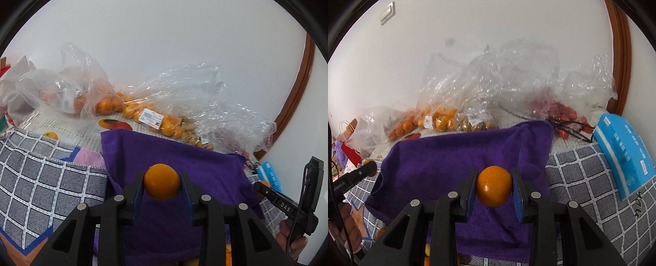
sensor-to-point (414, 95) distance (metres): 0.388
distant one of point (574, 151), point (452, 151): point (452, 151)
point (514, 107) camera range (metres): 0.259
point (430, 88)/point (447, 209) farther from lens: point (430, 88)
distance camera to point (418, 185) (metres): 0.204
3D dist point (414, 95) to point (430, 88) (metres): 0.145
